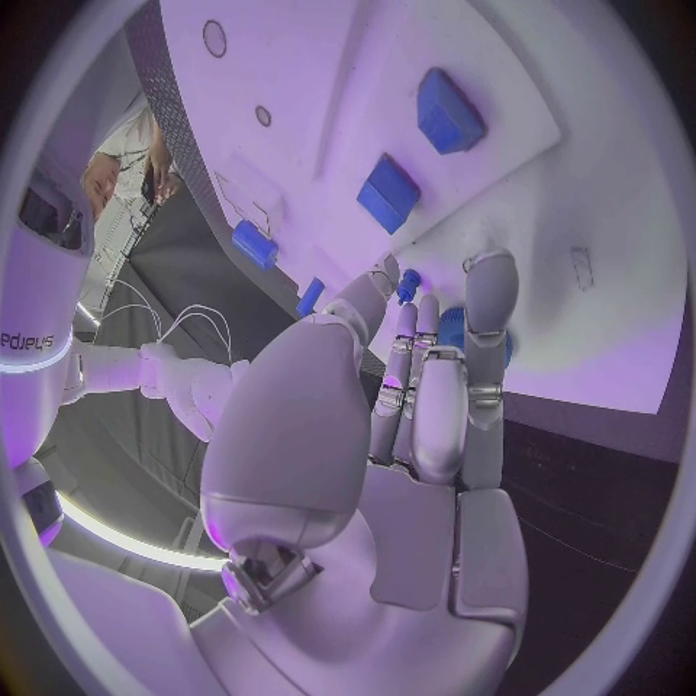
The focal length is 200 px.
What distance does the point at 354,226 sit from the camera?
0.411 ft

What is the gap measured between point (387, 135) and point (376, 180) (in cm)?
1.7

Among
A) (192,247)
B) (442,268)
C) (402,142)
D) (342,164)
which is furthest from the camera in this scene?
(192,247)

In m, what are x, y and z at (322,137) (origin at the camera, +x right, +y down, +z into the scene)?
(-0.014, -0.085, 0.077)

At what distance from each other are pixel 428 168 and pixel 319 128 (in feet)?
0.18

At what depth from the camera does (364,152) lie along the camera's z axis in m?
0.08

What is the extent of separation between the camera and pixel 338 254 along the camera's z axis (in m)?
0.17

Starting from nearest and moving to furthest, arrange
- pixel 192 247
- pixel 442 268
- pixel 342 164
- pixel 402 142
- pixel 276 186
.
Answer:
pixel 402 142 → pixel 342 164 → pixel 442 268 → pixel 276 186 → pixel 192 247

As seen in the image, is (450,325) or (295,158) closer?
(295,158)

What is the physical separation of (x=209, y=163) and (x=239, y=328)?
105.5cm

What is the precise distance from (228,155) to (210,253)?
116.8 cm

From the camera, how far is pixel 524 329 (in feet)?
0.31

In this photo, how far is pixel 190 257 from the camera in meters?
0.93

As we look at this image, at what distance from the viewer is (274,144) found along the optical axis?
9.5 centimetres

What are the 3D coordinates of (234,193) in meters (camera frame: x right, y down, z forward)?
(-0.109, -0.116, 0.144)

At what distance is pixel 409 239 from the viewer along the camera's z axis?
102 mm

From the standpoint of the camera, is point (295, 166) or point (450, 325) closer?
point (295, 166)

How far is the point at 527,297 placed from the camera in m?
0.08

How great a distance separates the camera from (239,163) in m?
0.13

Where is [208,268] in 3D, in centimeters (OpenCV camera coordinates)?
(-88.0, -39.2, 98.9)

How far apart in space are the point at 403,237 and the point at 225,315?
4.016 ft

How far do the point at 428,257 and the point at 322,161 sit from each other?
0.08 m

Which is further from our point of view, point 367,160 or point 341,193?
point 341,193
